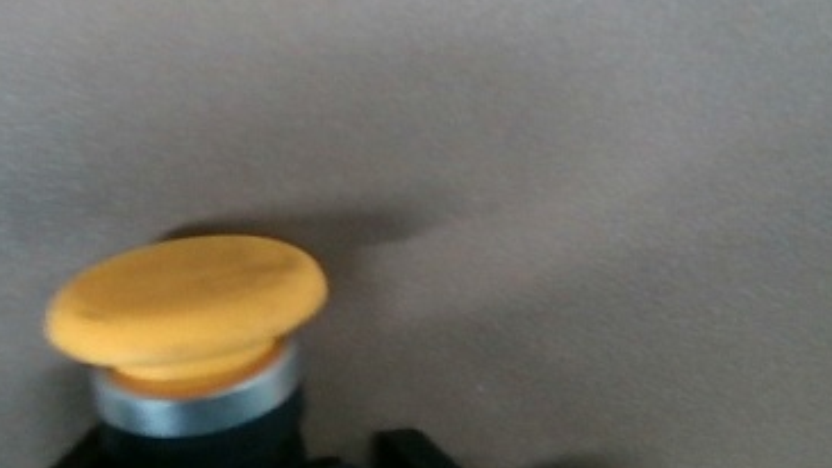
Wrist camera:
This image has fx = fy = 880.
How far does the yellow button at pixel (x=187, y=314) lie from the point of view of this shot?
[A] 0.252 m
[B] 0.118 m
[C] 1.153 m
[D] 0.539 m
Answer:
B
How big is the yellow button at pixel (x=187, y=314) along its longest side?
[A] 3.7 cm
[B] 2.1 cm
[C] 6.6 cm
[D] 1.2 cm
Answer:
A
